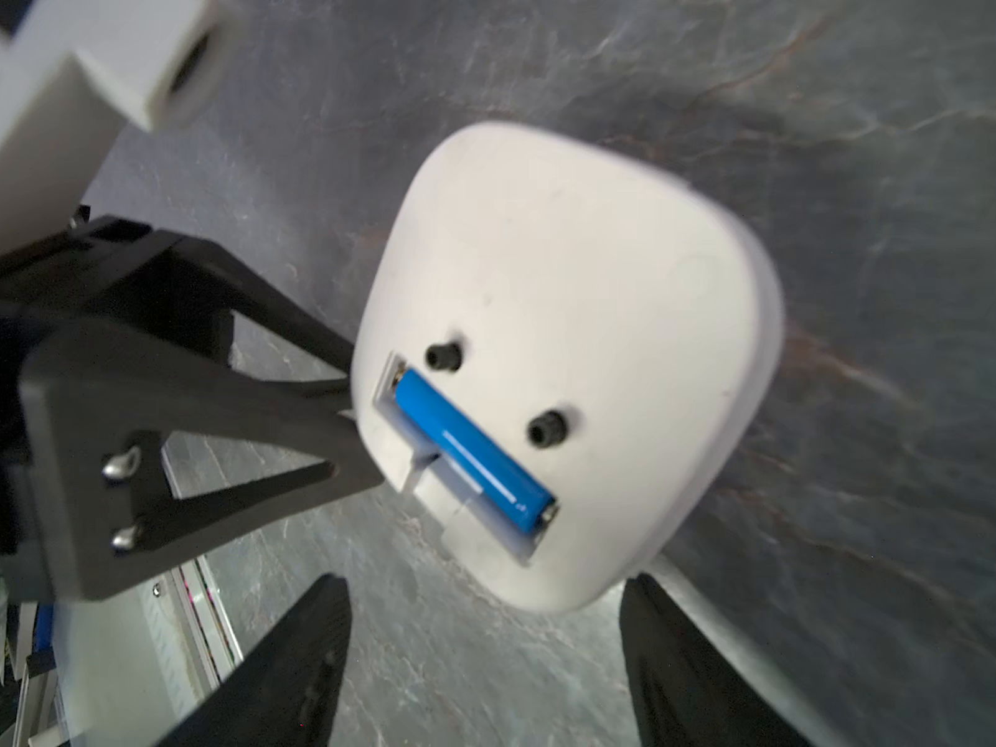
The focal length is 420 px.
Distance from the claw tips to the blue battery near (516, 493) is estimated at 0.027 metres.
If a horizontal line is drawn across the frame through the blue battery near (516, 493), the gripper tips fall below it.
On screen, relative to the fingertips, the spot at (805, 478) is higher.
